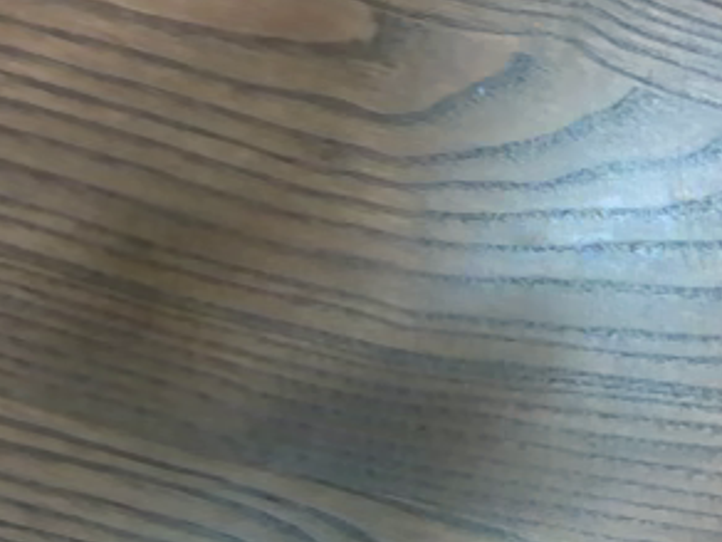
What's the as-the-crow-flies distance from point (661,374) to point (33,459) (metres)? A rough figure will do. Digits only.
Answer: 0.17
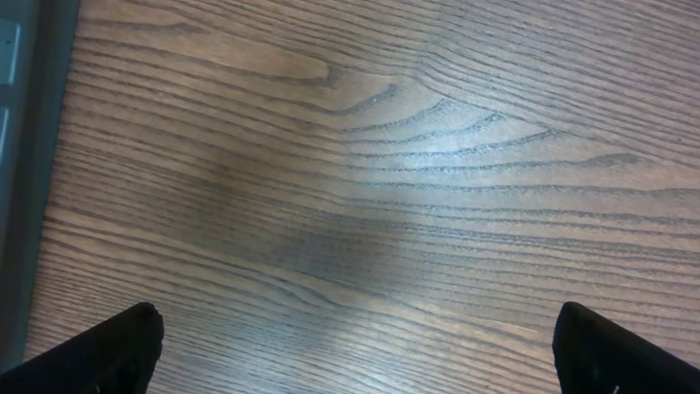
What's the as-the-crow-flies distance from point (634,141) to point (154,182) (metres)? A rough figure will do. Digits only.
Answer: 0.28
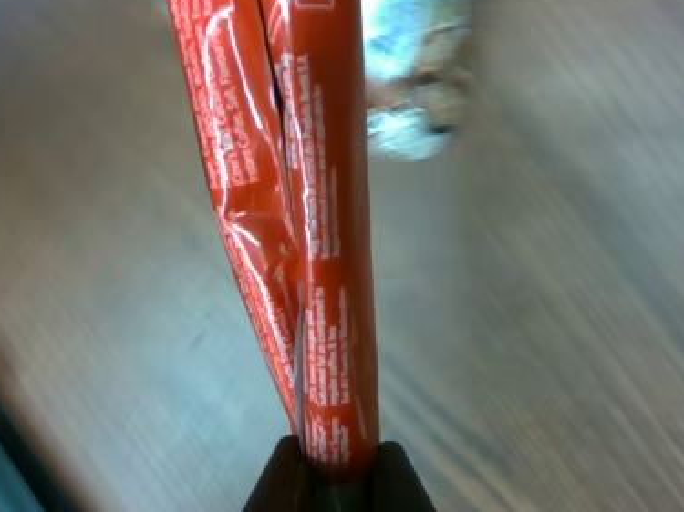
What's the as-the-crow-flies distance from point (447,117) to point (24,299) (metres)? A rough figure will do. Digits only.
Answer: 0.24
